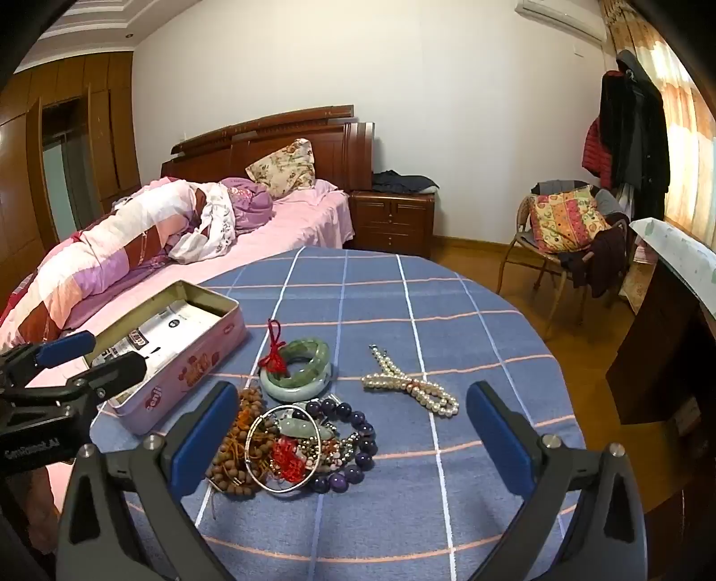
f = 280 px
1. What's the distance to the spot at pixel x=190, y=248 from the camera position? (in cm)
89 cm, roughly.
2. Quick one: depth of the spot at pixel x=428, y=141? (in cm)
About 162 cm.
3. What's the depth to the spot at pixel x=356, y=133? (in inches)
The depth is 60 in.
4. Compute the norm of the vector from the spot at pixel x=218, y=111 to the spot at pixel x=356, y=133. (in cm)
Around 133 cm.
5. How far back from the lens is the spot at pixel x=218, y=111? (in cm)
Somewhere near 174 cm.
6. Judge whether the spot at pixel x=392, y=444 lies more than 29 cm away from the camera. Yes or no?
No.
